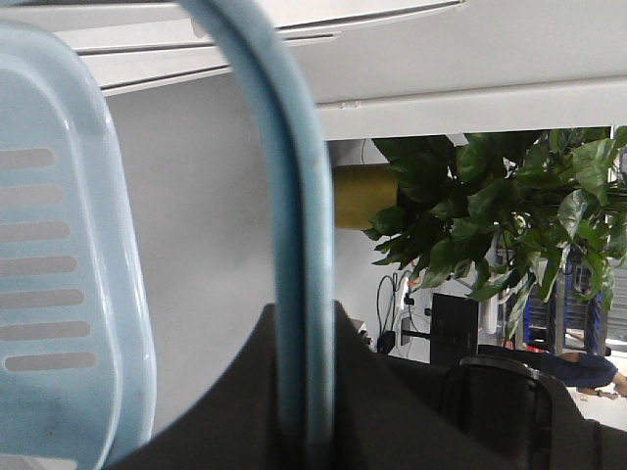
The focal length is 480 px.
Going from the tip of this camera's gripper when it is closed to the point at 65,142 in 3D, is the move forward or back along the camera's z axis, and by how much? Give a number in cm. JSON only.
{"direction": "forward", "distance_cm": 9.0}

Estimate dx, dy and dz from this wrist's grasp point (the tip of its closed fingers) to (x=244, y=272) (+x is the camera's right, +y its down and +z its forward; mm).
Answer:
(-187, 157, 1448)

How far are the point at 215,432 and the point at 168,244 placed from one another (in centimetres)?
125.2

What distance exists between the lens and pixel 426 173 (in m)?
1.615

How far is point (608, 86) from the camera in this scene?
1.131 m

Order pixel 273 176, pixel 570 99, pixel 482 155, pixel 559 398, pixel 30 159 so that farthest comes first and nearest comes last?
pixel 482 155, pixel 570 99, pixel 559 398, pixel 30 159, pixel 273 176

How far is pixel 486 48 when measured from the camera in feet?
4.137

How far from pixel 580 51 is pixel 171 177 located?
1.060 meters

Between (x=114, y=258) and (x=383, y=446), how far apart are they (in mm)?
202

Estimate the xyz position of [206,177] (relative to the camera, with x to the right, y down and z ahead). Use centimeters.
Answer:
(-27.7, -10.9, 139.7)

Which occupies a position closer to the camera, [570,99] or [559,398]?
[559,398]

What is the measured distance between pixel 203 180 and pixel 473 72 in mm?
801

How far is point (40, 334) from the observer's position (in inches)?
9.85

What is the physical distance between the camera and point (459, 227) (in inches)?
60.21

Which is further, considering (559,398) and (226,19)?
(559,398)

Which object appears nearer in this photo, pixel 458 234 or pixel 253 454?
pixel 253 454

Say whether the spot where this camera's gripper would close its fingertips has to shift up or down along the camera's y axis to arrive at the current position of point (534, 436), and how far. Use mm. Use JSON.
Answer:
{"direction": "down", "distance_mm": 140}

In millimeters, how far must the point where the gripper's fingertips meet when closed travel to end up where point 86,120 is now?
145

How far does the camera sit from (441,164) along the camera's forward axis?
1.631m

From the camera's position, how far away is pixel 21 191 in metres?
0.219

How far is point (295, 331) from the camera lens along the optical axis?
0.081m

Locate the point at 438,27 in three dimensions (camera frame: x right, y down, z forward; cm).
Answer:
(36.3, -49.8, 128.5)

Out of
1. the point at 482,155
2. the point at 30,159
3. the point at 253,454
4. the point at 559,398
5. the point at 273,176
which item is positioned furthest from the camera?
the point at 482,155

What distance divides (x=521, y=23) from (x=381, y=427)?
1.210 metres

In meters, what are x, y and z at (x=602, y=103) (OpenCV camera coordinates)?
(0.708, -0.265, 1.142)

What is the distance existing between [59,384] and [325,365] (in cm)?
20.5

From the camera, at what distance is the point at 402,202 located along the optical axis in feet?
5.538
